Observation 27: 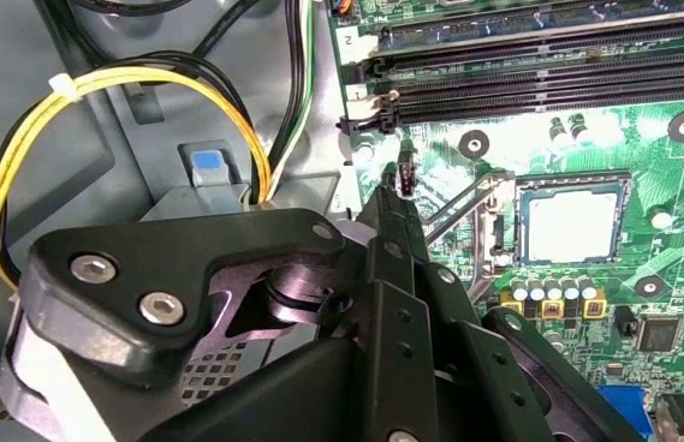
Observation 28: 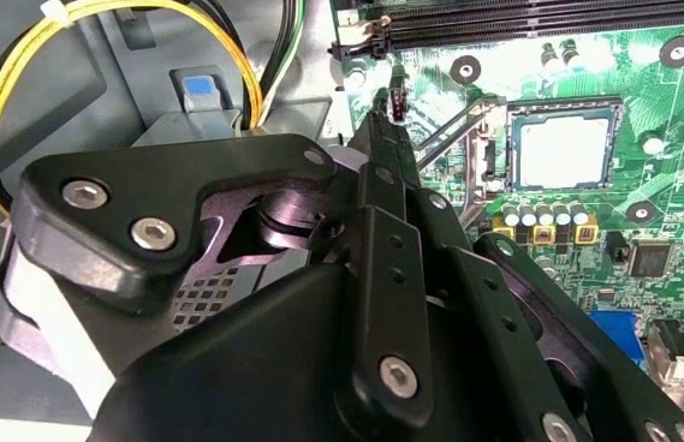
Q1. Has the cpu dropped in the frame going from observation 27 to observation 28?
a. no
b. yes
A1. a

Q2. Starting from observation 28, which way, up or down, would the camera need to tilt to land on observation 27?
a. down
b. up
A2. b

